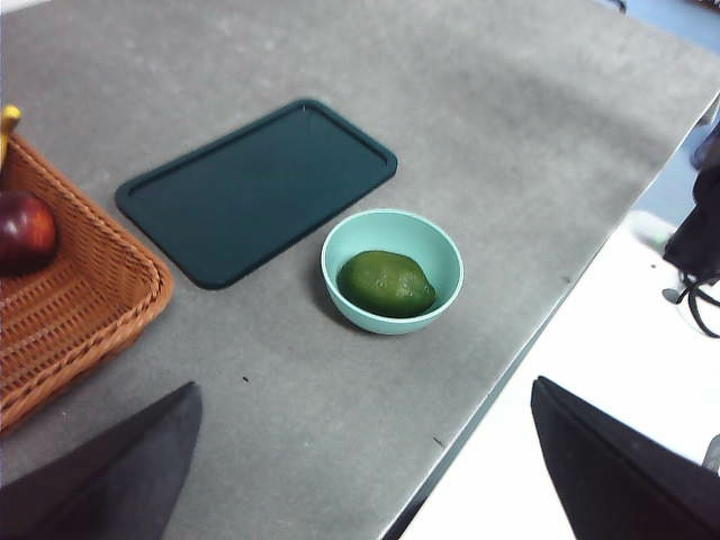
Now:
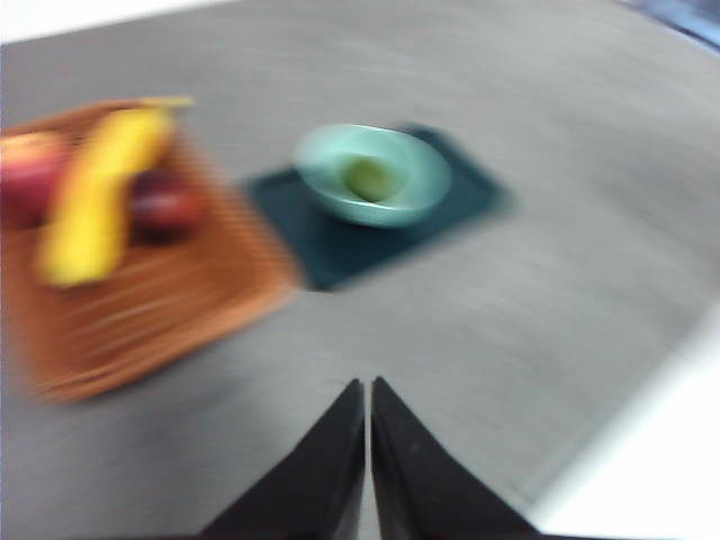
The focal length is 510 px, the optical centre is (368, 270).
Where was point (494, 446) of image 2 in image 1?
[412, 403]
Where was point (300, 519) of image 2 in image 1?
on the gripper
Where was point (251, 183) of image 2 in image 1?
[123, 188]
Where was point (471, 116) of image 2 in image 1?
[347, 85]
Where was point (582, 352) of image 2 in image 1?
[482, 298]
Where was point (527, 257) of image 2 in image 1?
[419, 216]
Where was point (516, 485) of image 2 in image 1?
[438, 436]
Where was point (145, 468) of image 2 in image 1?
hidden
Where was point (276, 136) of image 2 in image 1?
[144, 133]
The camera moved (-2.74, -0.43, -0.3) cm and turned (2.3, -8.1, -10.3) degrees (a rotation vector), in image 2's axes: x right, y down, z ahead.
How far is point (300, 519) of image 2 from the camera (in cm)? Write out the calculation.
Match in image 1: it moves with the camera, so can't triangulate
Depth ≈ 7.0 cm
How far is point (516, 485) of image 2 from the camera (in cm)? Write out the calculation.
Match in image 1: (438, 436)
Lens distortion: small
With the camera's turn undone = (438, 436) rotated by (-2.3, 8.1, 10.3) degrees = (480, 480)
Parallax in x = 480 − 516 = -36 px
Pixels from centre = 480 − 368 = 112 px
Depth = (focal length × move right − pixels from centre × move ahead) ÷ parallax = (510 × (-2.74) − 112 × (-0.3)) ÷ (-36) = (-1397.4 − (-33.6)) ÷ (-36) = -1363.8 ÷ (-36) = 37.9 cm
